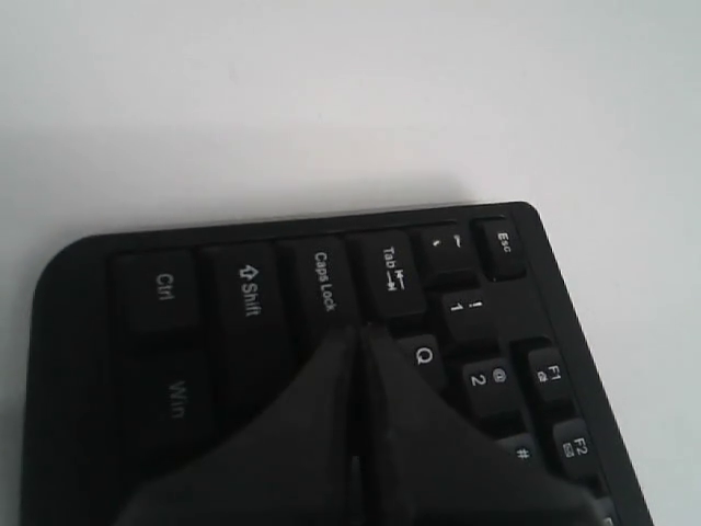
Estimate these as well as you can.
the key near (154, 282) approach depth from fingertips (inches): 0.4
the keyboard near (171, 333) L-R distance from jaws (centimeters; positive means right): -4.1
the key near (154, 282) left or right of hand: left
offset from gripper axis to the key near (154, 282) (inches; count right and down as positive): -1.8, -0.9
